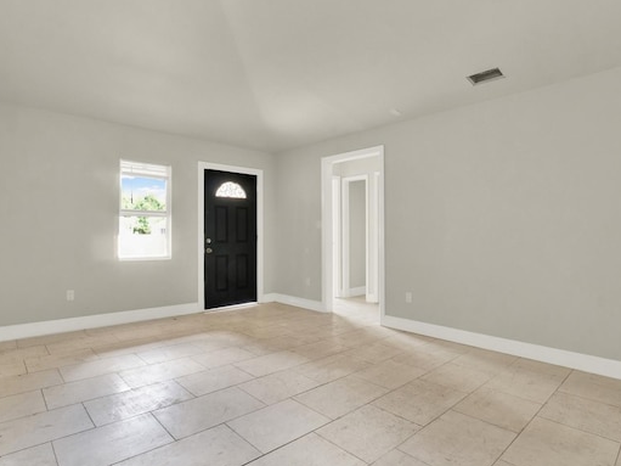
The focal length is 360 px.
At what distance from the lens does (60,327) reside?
4.35m

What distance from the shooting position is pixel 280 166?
654cm

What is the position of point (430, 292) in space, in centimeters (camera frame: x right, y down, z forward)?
(144, 72, 436)

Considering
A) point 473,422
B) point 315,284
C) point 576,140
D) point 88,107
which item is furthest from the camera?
point 315,284

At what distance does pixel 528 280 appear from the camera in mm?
3624

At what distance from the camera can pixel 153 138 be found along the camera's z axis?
5.17 metres

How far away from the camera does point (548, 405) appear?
258cm

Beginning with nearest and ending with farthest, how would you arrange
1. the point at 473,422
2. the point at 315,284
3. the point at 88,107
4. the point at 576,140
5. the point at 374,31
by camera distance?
the point at 473,422
the point at 374,31
the point at 576,140
the point at 88,107
the point at 315,284

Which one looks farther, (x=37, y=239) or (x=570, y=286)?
(x=37, y=239)

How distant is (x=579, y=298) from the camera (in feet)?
10.9

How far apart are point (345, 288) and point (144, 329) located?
12.7 feet

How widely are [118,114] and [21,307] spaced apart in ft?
8.29

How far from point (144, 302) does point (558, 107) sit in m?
5.38

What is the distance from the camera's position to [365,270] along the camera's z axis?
7.58 metres

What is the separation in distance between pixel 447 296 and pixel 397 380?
1.57 m

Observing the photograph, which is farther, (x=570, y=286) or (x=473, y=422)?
(x=570, y=286)

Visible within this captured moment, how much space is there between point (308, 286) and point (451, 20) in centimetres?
431

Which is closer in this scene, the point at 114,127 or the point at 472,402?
the point at 472,402

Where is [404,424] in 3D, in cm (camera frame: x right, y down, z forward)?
(59, 120, 228)

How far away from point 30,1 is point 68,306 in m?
3.36

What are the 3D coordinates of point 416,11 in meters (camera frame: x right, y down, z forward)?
(0.72, -1.52, 2.50)

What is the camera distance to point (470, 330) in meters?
4.00

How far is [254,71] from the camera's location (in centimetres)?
335
